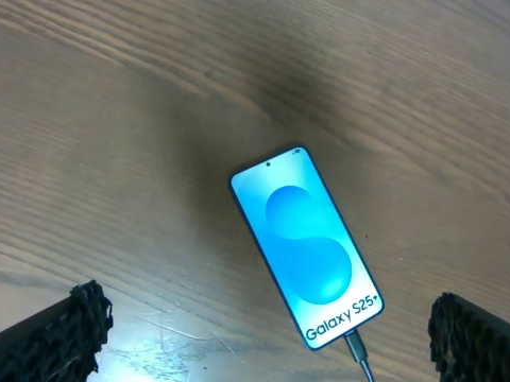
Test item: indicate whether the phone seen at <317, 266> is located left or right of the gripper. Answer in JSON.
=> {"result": "right"}
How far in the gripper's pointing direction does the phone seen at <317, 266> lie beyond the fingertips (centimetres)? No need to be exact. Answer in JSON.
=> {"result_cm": 16}
